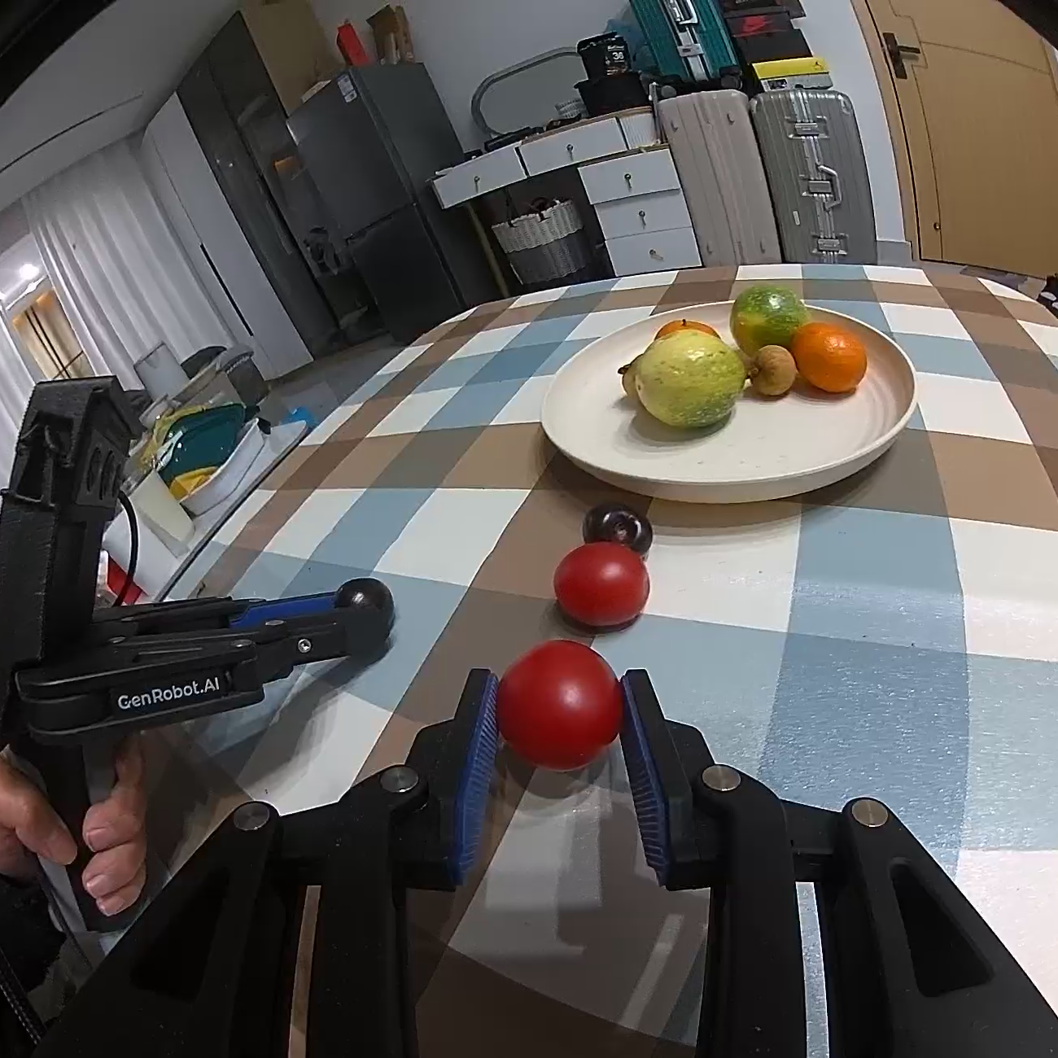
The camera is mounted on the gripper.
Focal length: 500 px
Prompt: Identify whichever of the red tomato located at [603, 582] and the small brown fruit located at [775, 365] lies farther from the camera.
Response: The small brown fruit

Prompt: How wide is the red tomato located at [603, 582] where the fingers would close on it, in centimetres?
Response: 3.4 centimetres

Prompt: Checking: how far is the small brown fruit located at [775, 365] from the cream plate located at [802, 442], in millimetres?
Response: 48 millimetres

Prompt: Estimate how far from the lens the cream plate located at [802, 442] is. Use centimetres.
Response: 21.8 centimetres

